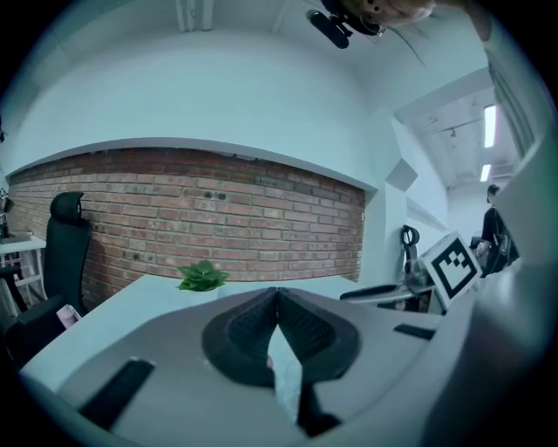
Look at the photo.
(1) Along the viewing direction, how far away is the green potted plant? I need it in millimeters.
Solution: roughly 376 mm
